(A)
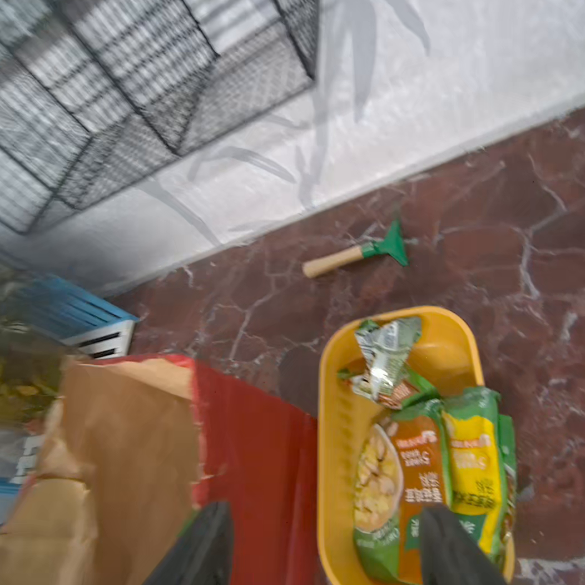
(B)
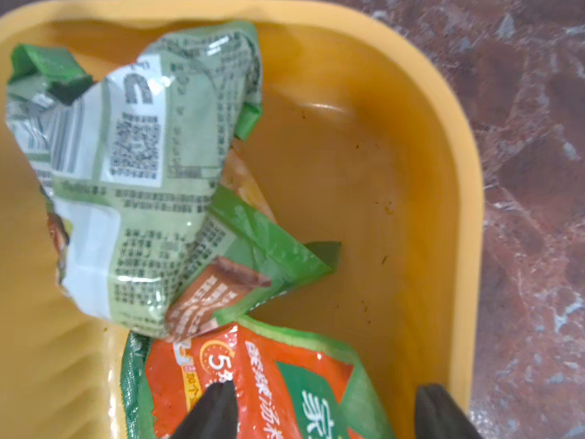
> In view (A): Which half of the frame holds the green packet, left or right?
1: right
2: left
1: right
